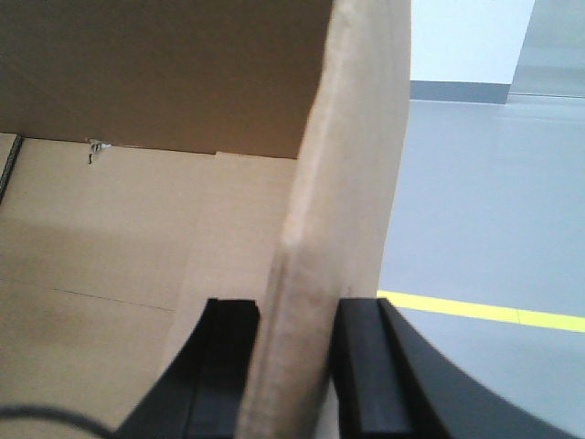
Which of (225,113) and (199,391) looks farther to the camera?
(225,113)

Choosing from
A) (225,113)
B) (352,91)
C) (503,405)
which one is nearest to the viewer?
(503,405)

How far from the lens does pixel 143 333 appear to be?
336mm

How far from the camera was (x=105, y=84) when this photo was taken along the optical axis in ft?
0.95

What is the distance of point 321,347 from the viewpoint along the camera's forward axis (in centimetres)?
8.9

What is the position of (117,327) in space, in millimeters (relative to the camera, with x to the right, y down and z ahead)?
(-131, 94, 342)

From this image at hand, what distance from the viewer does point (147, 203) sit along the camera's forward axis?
370 mm

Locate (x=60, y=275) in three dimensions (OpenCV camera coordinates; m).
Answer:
(-0.186, 0.058, 0.365)

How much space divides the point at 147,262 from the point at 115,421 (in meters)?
0.11

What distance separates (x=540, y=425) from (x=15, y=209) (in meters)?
0.43

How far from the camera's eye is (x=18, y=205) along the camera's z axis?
39.6 cm

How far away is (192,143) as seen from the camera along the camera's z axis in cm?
35.3

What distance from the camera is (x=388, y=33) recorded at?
0.14 metres

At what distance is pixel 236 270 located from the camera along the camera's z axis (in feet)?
1.08

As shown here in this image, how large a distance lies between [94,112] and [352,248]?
27.5 centimetres

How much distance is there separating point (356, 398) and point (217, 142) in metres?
0.29

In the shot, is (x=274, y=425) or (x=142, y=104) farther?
(x=142, y=104)

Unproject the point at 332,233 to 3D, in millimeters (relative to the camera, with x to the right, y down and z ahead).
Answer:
(9, 6, 93)

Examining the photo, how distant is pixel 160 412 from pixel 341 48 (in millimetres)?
79

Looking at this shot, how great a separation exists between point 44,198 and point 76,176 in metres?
0.04

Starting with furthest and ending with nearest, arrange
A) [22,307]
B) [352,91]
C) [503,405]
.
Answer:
1. [22,307]
2. [352,91]
3. [503,405]

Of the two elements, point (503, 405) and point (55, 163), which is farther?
point (55, 163)

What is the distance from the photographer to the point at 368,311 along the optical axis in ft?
0.32
